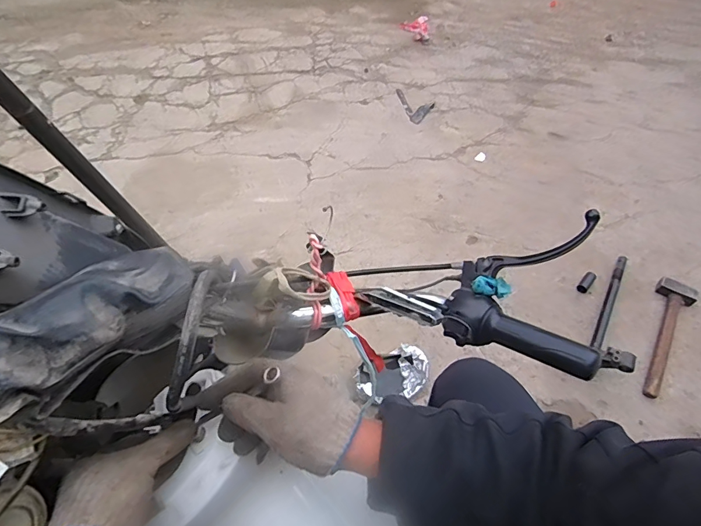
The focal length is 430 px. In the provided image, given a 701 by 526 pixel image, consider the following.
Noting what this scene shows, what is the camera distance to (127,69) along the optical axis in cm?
183.4

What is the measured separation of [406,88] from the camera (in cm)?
169.3

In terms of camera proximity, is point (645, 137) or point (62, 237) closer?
point (62, 237)

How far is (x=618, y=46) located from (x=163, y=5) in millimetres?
2152

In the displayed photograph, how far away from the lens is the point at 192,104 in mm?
1662

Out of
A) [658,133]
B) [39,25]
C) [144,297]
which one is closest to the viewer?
[144,297]

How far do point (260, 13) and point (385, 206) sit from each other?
1.383 metres

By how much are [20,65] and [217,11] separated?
2.768 feet

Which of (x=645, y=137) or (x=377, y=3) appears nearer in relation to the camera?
(x=645, y=137)

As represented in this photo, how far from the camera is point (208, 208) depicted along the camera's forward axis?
1367 mm

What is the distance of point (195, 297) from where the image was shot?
0.342 meters

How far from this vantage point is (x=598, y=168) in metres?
1.373

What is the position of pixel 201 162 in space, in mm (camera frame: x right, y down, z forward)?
(-489, -332, 1472)

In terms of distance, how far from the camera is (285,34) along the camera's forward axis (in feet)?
6.525

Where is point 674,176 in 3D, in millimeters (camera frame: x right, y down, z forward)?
(1059, -281, 1338)

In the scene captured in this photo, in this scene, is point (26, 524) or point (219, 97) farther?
point (219, 97)

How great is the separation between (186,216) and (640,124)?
63.82 inches

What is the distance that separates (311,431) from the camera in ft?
1.216

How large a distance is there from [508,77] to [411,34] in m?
0.521

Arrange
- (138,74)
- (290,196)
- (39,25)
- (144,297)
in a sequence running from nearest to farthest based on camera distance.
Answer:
1. (144,297)
2. (290,196)
3. (138,74)
4. (39,25)

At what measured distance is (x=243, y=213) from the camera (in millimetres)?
1344

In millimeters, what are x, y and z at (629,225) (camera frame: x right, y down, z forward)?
(829, -110, 1226)

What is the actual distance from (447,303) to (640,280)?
37.56 inches
